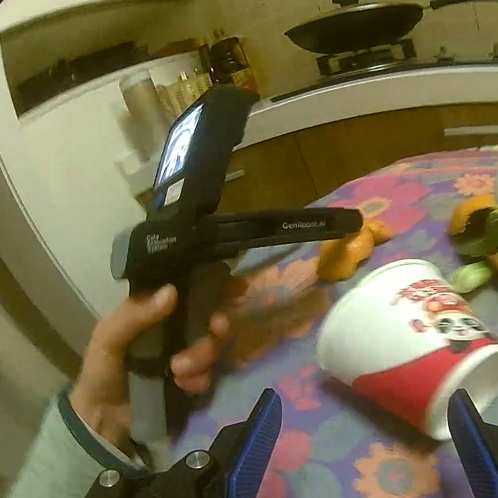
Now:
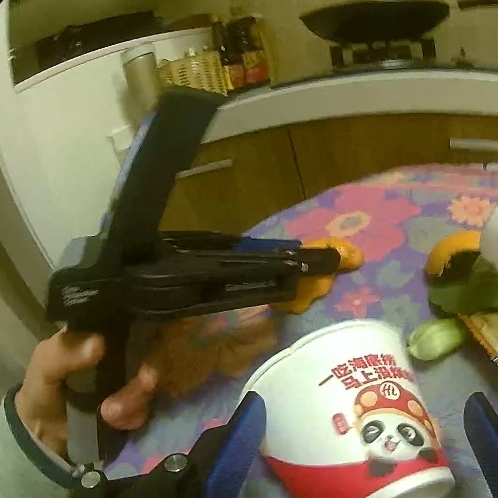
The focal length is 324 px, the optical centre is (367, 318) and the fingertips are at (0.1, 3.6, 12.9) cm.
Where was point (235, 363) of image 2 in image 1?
[296, 326]
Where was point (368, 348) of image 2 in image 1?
[421, 276]
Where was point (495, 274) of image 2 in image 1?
out of view
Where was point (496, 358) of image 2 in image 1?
out of view
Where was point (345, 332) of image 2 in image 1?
[399, 268]
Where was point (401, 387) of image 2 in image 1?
[455, 297]
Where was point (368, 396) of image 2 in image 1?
[432, 304]
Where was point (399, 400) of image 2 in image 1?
[457, 305]
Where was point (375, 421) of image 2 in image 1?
[444, 318]
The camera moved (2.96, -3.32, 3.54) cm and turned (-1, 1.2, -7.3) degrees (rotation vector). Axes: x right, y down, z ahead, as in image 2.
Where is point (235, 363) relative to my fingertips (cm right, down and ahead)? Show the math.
Same point in image 1: (296, 326)
Lens distortion: too large to triangulate
Estimated depth ≈ 19.4 cm
Right of the camera ≈ -8.5 cm
Down from the camera ≈ 2.9 cm
Offset = (right, down, depth) − fingertips = (-8.5, 2.9, 19.4) − (0.1, 3.6, 12.9) = (-8.6, -0.7, 6.5) cm
Would closing now pinch that exact spot? no
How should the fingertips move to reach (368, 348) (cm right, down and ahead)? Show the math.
Same point in image 1: (421, 276)
Lens distortion: small
With the camera's turn undone = (421, 276) rotated by (1, -1.2, 7.3) degrees = (419, 277)
Parallax in y = 277 − 348 = -71 px
Pixels from centre = 277 − 318 = -41 px
Depth = (focal length × move down − pixels from centre × move ahead) / parallax = (324 × (-3.32) − (-41) × 3.54) / (-71) = (-1075.68 − (-145.14)) / (-71) = -930.54 / (-71) = 13.1 cm
Right of the camera = (x − centre x) × depth / focal length = (368 − 367) × 13.1 / 324 = 0.0 cm
Down from the camera = (y − centre y) × depth / focal length = (348 − 318) × 13.1 / 324 = 1.2 cm
Offset = (right, down, depth) − fingertips = (0.0, 1.2, 13.1) − (0.1, 3.6, 12.9) = (-0.1, -2.4, 0.2) cm
Would closing now pinch that exact spot? no
